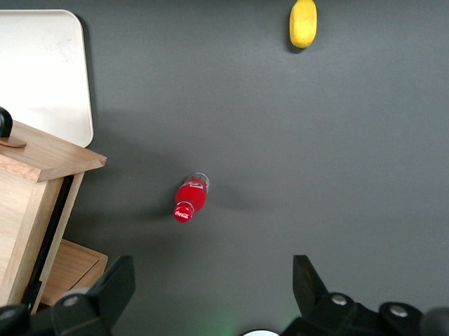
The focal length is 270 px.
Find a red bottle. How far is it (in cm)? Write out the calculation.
Pixel: (191, 196)
Edges: (177, 190), (204, 204)
Span in the image = √((204 - 177)² + (204 - 190)²) = 30 px
Actual span ≈ 5.4 cm
Depth = focal length · actual span / span in the image = 270 · 5.4 / 30 = 48.6 cm
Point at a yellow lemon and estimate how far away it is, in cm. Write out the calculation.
Pixel: (303, 15)
Edges: (290, 24), (316, 24)
Span in the image = 316 - 290 = 26 px
Actual span ≈ 4.6 cm
Depth = focal length · actual span / span in the image = 270 · 4.6 / 26 = 47.8 cm
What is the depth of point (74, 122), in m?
0.563
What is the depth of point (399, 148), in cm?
57.6
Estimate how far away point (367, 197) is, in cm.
59.9
